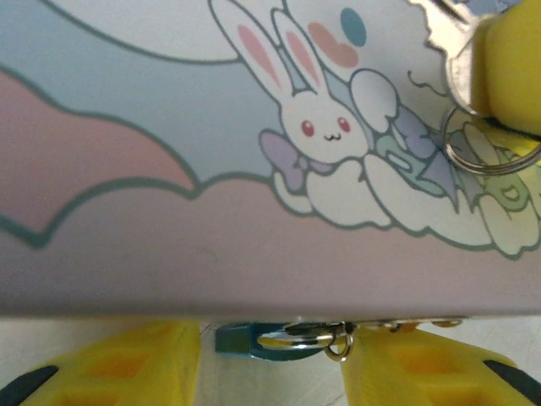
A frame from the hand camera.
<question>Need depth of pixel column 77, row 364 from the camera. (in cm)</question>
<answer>6.4cm.</answer>
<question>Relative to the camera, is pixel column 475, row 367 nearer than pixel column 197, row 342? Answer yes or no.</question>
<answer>Yes.</answer>
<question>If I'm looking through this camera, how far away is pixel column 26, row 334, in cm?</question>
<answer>8.1cm.</answer>
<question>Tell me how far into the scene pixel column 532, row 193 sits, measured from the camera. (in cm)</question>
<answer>6.3cm.</answer>
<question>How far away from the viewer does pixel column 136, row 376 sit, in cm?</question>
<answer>6.0cm.</answer>
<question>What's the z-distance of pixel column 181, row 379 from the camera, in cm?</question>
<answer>7.4cm.</answer>
